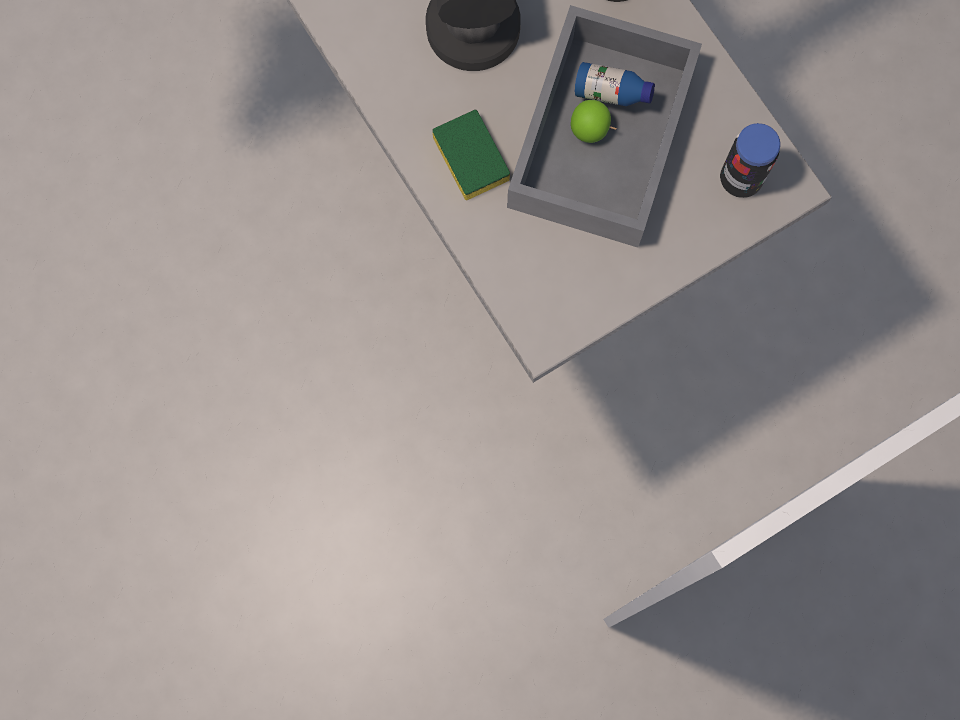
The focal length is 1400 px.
Input: Which object, the bottle located at column 612, row 85 or the point at column 729, row 41, has more distance to the camera?
Output: The point at column 729, row 41 lies farther out.
Input: Work out how far the sponge located at column 471, row 154 is from the camera's viewpoint.
Output: The depth is 204 cm.
Input: Using depth, how far is the jar located at column 750, row 160 from the point at column 607, row 161?
Output: Best guess: 23 cm.
Input: Okay, the point at column 607, row 161 versus the point at column 94, row 37: which one's closer to the camera?
Output: The point at column 607, row 161 is nearer the lens.
Input: Measure how far the bottle located at column 612, row 85 and the sponge located at column 471, row 154 are from each other.
Output: It comes to 23 cm.
Input: Give the depth of the jar located at column 750, row 160 relative to the camera.
Output: About 192 cm.
Input: From where the camera sits, does the point at column 470, row 38 lie nearer than the point at column 381, row 679?
Output: yep
